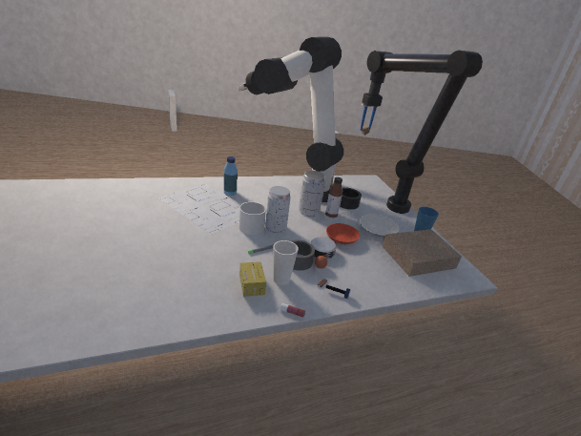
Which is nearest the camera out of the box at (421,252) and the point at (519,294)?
The box at (421,252)
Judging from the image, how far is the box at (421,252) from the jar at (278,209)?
About 49 cm
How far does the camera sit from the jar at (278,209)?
About 126 cm
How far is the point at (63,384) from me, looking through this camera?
About 143 cm
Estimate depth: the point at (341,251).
About 126 cm
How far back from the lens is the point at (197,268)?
About 111 cm
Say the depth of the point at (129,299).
About 98 cm
